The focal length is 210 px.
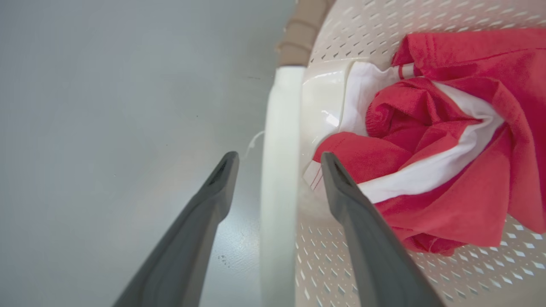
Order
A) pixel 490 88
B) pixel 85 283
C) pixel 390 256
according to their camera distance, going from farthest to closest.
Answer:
pixel 85 283 → pixel 490 88 → pixel 390 256

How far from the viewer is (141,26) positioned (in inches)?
7.24

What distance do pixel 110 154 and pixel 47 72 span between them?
0.297ft

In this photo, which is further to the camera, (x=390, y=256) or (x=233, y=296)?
(x=233, y=296)

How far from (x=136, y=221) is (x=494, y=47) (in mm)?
339

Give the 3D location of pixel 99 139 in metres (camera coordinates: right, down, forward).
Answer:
(-0.169, -0.007, 0.200)

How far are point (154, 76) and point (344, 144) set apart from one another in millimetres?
183

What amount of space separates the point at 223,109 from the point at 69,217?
0.20 meters

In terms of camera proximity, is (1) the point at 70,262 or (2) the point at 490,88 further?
(1) the point at 70,262

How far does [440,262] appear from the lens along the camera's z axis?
0.18m

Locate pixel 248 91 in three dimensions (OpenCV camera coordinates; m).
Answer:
(-0.024, -0.056, 0.211)

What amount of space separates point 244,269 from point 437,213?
199 millimetres

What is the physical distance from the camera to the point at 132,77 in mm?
192

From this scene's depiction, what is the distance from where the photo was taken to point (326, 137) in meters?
0.19

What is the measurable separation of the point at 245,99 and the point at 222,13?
8.1cm

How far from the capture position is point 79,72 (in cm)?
18.4

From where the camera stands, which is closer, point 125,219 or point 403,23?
point 403,23

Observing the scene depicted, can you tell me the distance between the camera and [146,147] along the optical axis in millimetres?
209

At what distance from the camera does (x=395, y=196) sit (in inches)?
6.00

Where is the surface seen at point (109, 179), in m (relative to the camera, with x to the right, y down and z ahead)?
(-0.167, 0.034, 0.209)

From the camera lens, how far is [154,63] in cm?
19.2

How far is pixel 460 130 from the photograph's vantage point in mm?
135

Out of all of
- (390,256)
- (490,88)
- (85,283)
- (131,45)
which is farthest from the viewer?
(85,283)
